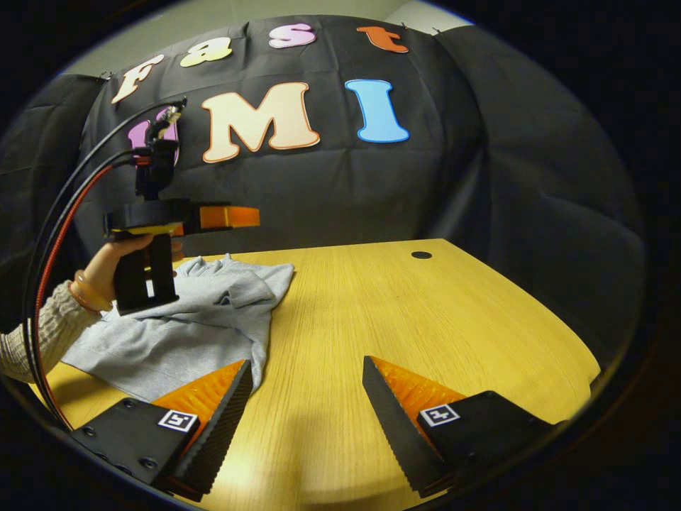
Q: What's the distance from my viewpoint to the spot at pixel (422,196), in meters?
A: 0.674
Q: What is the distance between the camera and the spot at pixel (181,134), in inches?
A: 20.7
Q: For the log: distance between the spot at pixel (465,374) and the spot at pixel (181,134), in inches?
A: 38.1
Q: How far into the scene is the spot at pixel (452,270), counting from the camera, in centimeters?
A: 46.3
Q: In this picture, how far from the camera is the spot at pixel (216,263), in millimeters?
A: 538
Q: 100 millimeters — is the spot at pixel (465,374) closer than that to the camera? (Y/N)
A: N
